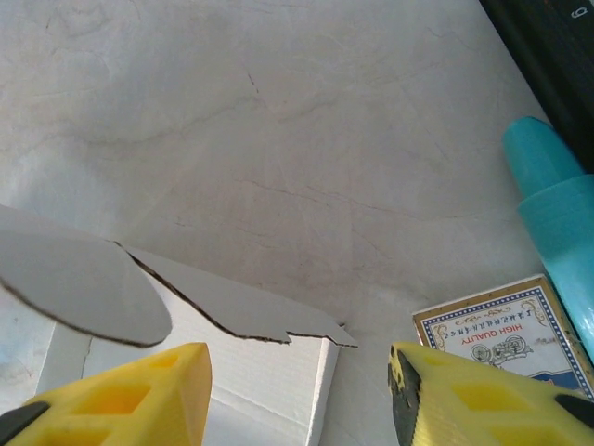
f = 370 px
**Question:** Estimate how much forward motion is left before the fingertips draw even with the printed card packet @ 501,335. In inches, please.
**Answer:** Roughly 2.1 in

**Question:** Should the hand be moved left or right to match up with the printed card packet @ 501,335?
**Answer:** Right

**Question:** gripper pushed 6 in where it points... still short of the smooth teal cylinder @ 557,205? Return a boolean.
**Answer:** False

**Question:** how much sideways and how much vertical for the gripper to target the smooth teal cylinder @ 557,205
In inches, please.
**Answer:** 4.2 in to the right, then 0.6 in up

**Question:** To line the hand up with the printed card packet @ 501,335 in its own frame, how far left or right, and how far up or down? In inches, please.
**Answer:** 3.5 in to the right, then 1.6 in down

